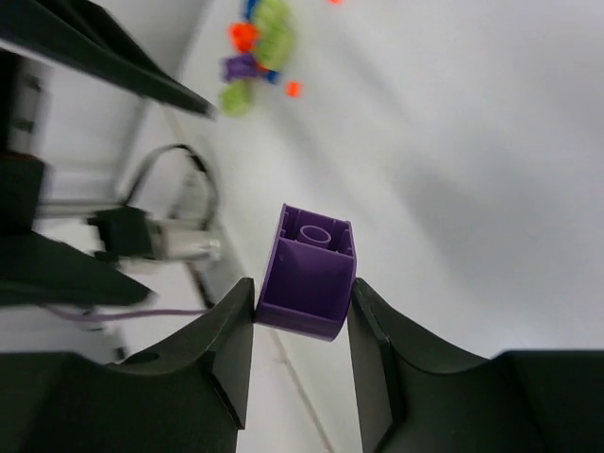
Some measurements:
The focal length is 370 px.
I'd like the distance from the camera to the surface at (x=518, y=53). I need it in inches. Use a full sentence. Looking through the camera, the surface at (x=518, y=53) is about 11 in away.
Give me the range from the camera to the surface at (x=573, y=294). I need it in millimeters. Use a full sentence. Measured from the camera, the surface at (x=573, y=294) is 256 mm away.
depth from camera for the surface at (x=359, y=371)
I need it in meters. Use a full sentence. Along the camera's viewing axis, the surface at (x=359, y=371) is 0.11 m out.
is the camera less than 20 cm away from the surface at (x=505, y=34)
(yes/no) no
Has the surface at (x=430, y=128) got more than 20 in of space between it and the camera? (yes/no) no
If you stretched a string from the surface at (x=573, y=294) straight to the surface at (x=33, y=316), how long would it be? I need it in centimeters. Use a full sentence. In the real scene, the surface at (x=573, y=294) and the surface at (x=33, y=316) are separated by 132 cm, point to point.
